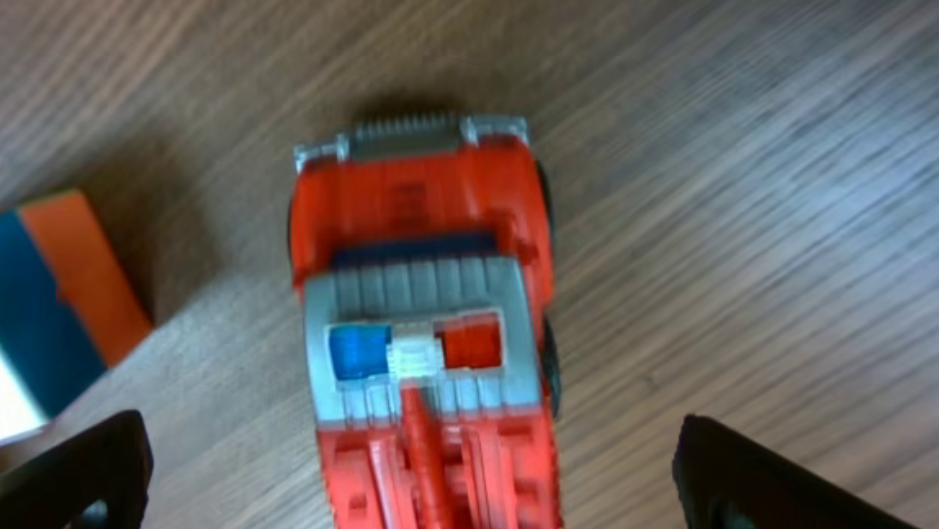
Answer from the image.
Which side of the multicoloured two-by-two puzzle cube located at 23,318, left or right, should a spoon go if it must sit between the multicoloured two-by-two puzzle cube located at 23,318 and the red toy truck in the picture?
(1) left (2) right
(2) right

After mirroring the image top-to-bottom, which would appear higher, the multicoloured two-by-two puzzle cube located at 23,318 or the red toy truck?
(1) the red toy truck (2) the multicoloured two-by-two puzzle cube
(2) the multicoloured two-by-two puzzle cube

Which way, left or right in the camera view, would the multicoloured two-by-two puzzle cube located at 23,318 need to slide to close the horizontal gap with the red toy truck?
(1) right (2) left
(1) right

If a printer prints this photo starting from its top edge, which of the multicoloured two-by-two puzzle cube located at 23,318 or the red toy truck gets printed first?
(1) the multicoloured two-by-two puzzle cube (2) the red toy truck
(2) the red toy truck

